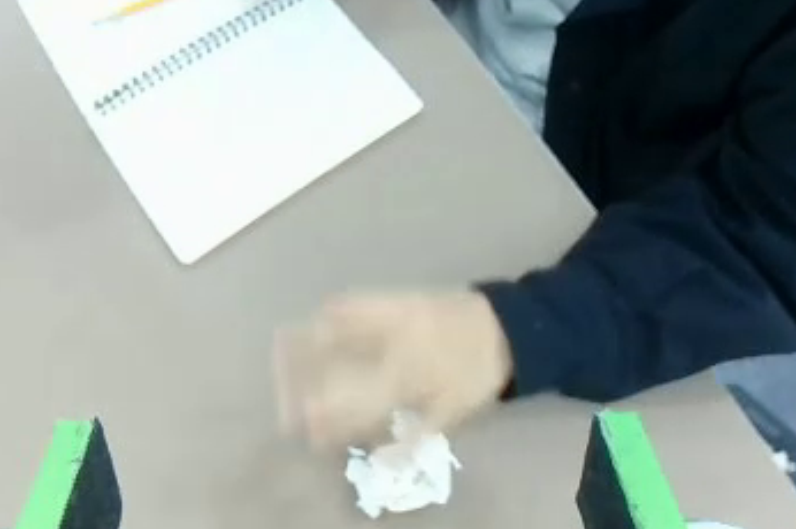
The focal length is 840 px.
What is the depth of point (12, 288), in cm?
54.3
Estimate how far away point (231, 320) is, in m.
0.55
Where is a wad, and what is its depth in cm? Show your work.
Position in the image: (403, 474)
Opposite edges: (345, 475), (451, 452)
Size in the image = √((451 - 345)² + (475 - 452)²) = 108 px
Physical size ≈ 6.9 cm
Depth = focal length · physical size / size in the image = 840 · 6.9 / 108 = 53.7 cm
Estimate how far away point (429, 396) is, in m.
0.46
